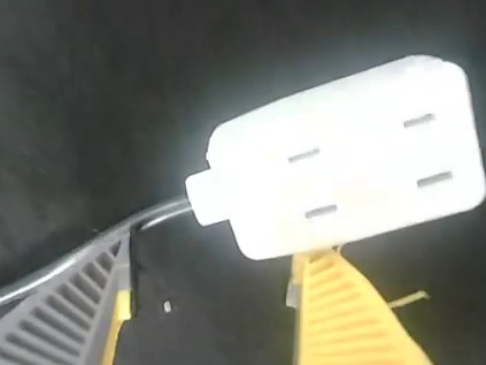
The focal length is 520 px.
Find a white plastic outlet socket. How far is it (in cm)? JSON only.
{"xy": [360, 156], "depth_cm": 10.1}
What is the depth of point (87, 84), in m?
0.125
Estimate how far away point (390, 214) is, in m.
0.105
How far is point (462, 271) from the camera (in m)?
0.137
